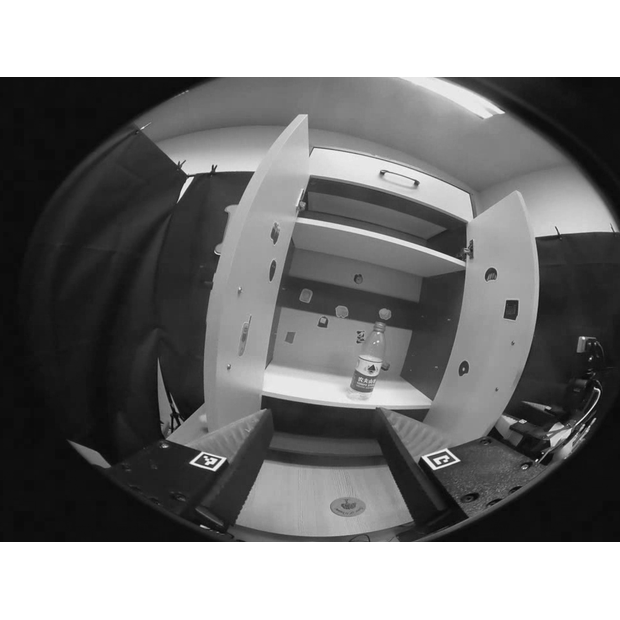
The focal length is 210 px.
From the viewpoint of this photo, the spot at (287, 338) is 70.7 cm away.
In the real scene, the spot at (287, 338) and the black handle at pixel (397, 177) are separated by 67.3 cm, point to point.
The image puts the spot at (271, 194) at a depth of 21.5 cm.
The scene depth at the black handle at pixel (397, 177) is 41.1 cm.
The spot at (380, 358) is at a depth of 44.4 cm.
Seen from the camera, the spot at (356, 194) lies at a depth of 48.0 cm.
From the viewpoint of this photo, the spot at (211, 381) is 17.7 cm away.
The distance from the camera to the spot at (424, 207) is 43.7 cm.
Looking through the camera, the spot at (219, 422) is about 18.5 cm away.
